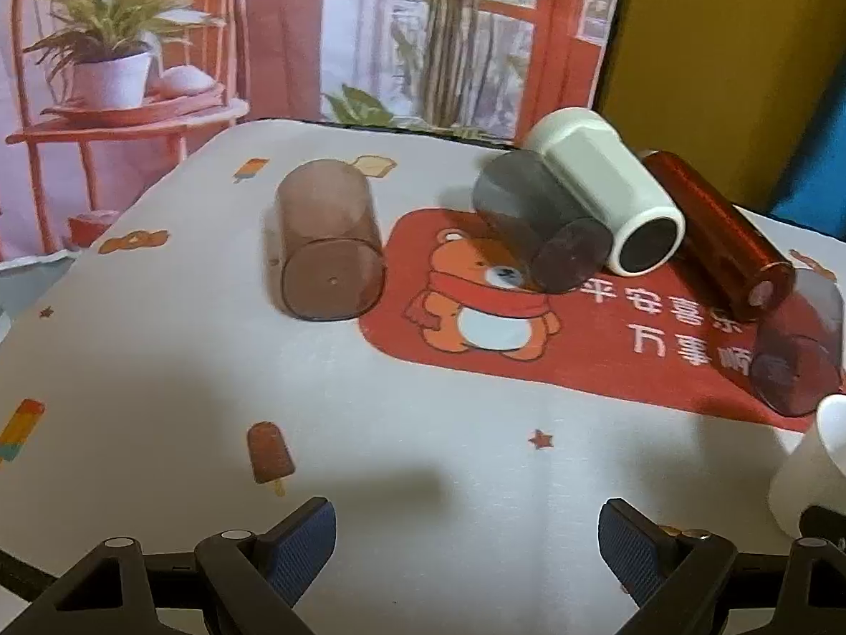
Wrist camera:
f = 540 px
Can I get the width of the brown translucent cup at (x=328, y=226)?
Around 56 mm.
